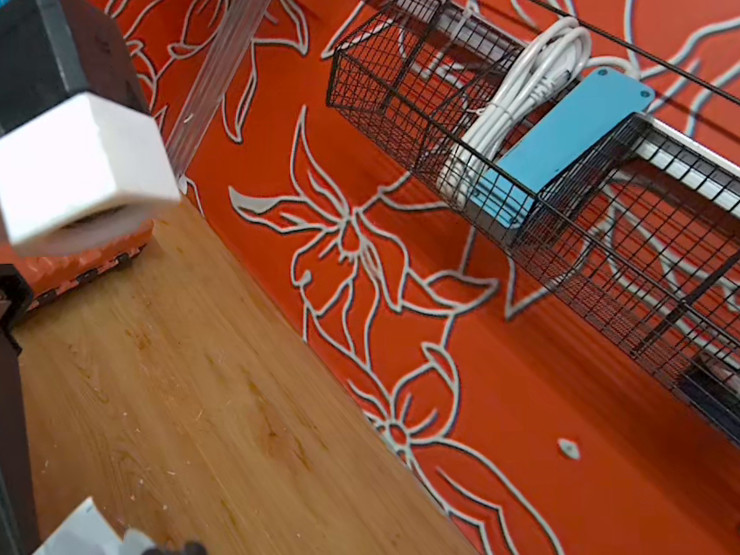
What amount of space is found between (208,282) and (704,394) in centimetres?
49.7

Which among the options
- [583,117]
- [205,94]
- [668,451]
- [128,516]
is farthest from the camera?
[205,94]

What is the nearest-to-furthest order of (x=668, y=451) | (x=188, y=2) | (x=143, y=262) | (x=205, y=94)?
(x=668, y=451), (x=143, y=262), (x=188, y=2), (x=205, y=94)

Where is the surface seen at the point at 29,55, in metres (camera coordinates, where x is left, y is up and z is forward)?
(0.069, 0.043, 0.105)

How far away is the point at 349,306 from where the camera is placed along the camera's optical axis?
79.0 cm

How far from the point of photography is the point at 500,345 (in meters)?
0.704

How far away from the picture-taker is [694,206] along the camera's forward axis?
1.928 feet

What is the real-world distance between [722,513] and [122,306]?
56.4 cm

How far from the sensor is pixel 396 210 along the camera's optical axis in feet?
2.467

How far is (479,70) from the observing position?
646 mm

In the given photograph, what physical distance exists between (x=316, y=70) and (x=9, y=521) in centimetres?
73.9

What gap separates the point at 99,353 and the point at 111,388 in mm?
41

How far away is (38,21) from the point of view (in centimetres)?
10.4

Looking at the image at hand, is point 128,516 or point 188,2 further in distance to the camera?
point 188,2

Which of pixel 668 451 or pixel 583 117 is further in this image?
pixel 668 451

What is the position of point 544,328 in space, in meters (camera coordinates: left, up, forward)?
(-0.160, -0.045, 0.682)

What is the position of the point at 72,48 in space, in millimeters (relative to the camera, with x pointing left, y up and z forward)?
(59, 44, 106)

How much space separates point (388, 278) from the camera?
0.761 meters

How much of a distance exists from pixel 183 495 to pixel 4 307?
359 mm

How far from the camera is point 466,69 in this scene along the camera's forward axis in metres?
0.654

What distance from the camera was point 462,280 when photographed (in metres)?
0.718

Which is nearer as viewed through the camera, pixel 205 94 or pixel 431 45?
pixel 431 45

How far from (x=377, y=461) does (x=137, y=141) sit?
628 mm
